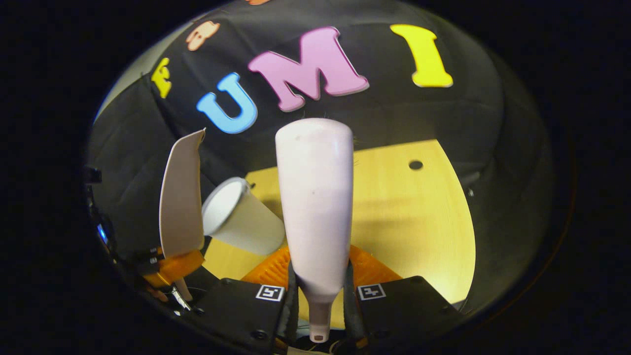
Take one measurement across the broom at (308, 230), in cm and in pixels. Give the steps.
True size: about 3.8 cm
Edges: (285, 232), (351, 228)
Size in the image = sqrt((351 - 285)^2 + (232 - 228)^2) = 66 px
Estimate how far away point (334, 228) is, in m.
0.081
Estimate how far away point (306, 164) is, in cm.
7.3
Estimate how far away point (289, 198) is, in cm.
8.1
